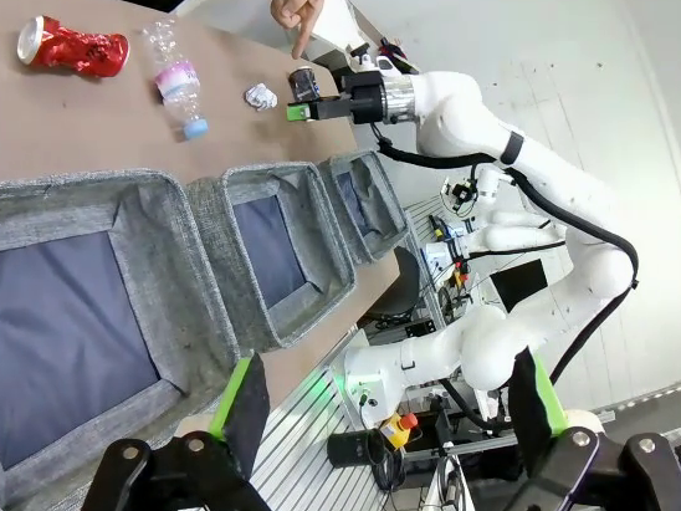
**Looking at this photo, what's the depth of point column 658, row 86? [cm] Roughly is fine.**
284 centimeters.

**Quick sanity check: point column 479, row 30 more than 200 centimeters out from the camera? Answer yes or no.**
Yes.

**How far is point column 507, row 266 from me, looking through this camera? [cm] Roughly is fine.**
287 centimeters.

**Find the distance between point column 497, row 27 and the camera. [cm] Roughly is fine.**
329 centimeters.

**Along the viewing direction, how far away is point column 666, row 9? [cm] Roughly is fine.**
215 centimeters.

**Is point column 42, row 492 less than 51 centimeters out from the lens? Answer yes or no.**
Yes.

